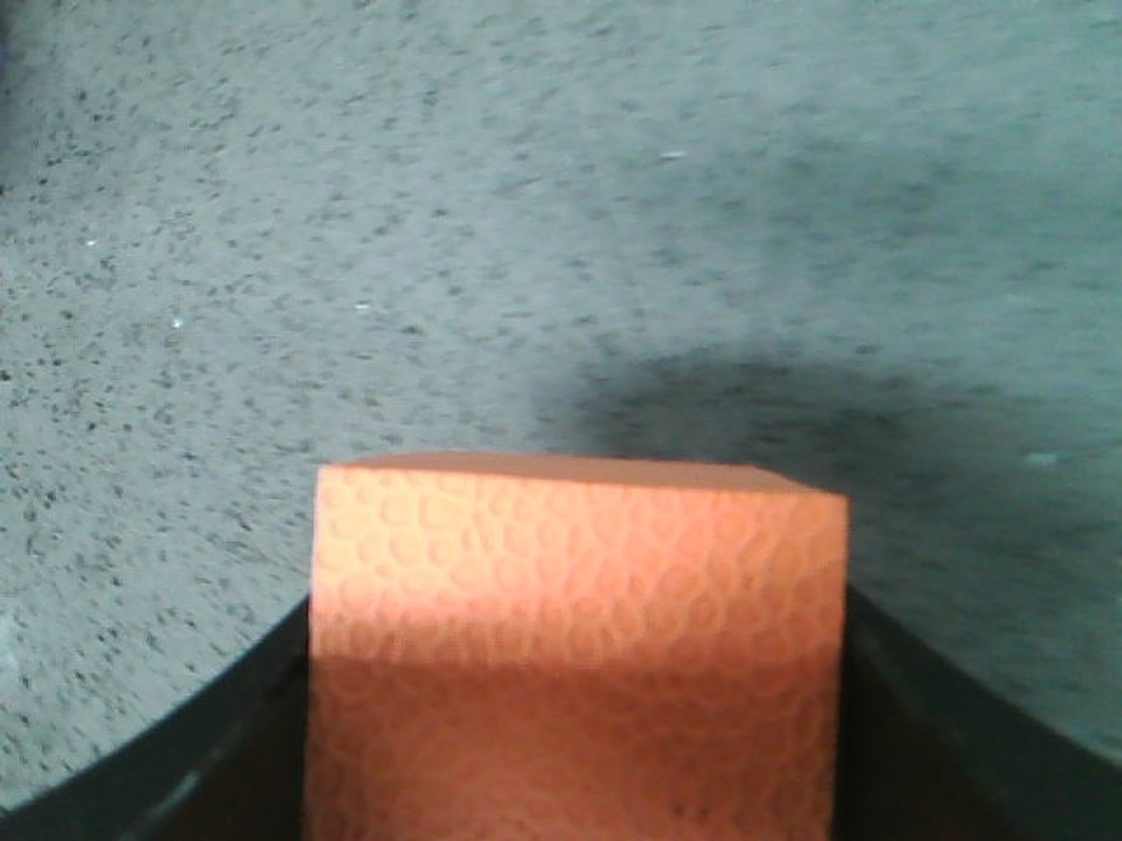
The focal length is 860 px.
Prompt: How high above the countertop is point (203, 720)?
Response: 0.134 m

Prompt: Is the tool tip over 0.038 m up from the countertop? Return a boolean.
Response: True

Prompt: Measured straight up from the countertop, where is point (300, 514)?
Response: 0.000 m

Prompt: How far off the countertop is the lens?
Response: 0.207 m

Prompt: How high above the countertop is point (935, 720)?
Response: 0.127 m

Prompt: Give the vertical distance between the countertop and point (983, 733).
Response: 0.129 m

